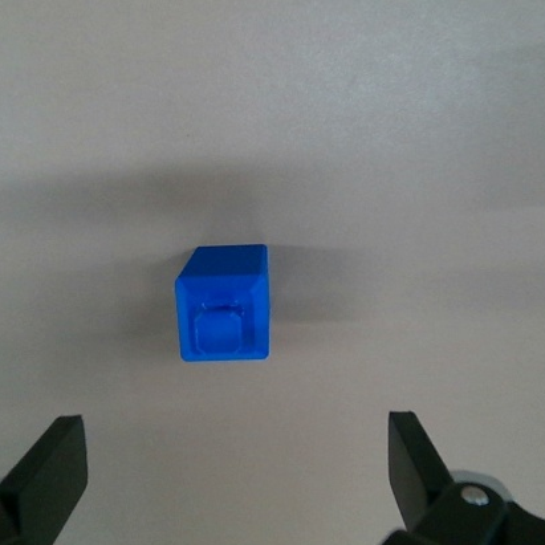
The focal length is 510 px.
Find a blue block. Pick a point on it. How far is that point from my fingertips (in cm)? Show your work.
Where the fingertips would meet: at (241, 409), depth ~ 15.5 cm
Blue block: at (222, 285), depth ~ 25.6 cm
Ahead = object depth - fingertip depth = 25.6 - 15.5 = 10.1 cm
Right of the fingertips ~ -1.6 cm
Down from the fingertips ~ -2.8 cm
Distance = sqrt(ahead**2 + right**2 + down**2) = sqrt(10.1**2 + (-1.6)**2 + (-2.8)**2) = 10.6 cm
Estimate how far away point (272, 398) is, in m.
0.345
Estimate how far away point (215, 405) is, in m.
0.346
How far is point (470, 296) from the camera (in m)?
0.328
